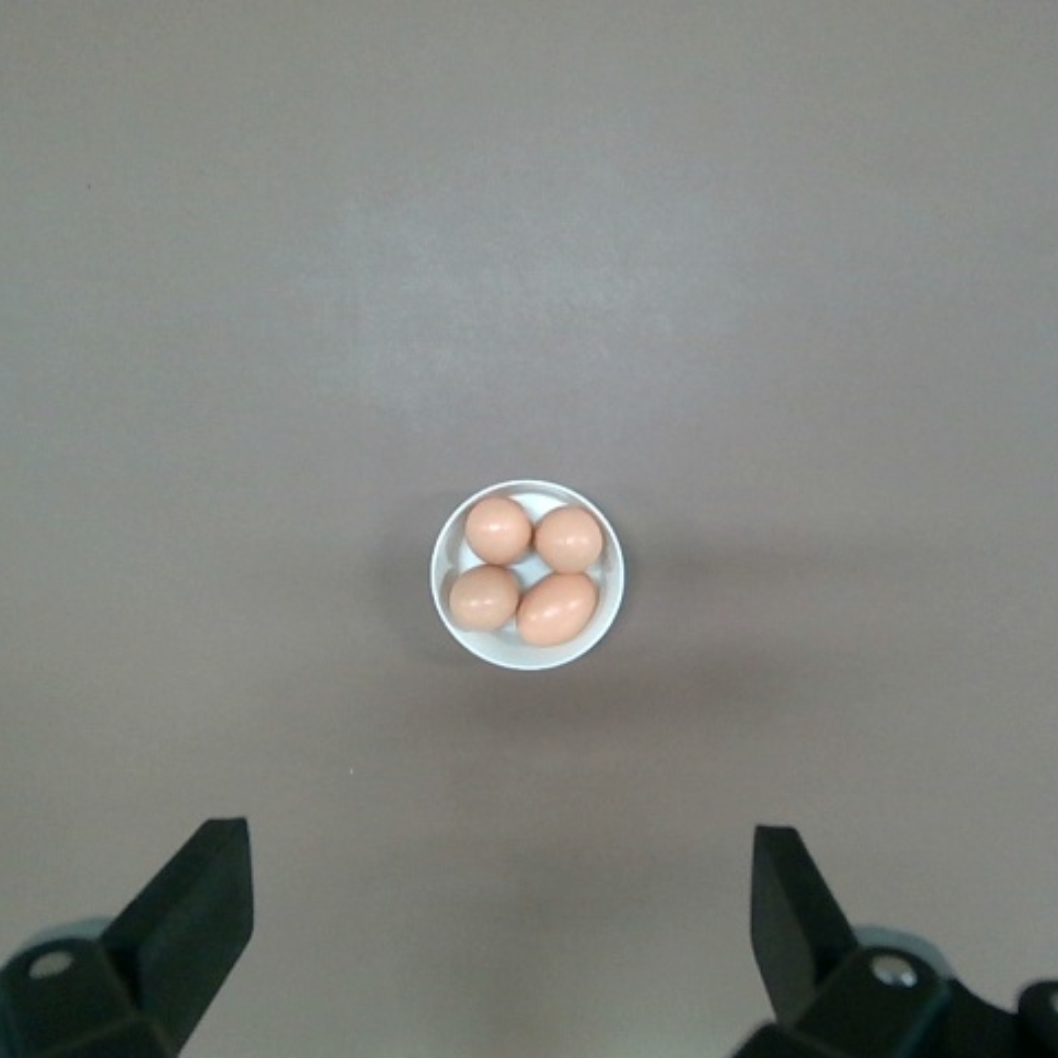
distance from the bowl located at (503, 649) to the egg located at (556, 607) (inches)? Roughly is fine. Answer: 2 inches
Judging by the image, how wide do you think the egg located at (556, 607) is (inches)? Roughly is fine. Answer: 2 inches
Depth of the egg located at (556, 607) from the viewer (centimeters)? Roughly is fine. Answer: 53 centimeters
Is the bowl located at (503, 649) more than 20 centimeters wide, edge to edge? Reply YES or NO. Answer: NO
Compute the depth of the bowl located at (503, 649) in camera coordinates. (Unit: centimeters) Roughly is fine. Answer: 54 centimeters
